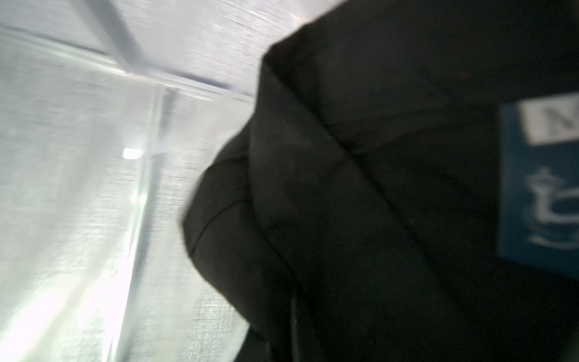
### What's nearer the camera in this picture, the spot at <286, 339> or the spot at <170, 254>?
spot at <286, 339>

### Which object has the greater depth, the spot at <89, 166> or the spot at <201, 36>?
spot at <89, 166>

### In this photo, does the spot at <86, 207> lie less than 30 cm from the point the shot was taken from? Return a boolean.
false

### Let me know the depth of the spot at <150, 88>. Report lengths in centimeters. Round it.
65

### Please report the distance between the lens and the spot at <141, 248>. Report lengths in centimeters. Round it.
63

